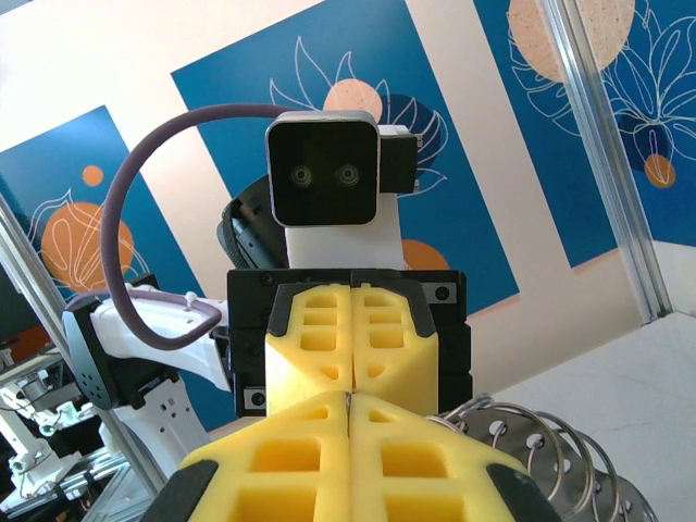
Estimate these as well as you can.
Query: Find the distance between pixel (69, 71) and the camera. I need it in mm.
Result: About 705 millimetres
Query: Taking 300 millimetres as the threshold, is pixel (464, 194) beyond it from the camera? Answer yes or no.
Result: Yes
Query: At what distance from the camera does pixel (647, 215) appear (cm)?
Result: About 76.0 centimetres
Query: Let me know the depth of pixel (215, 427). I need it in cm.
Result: About 82.8 centimetres
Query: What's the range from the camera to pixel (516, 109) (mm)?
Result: About 759 millimetres
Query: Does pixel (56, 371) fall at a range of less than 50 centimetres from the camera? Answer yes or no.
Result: No
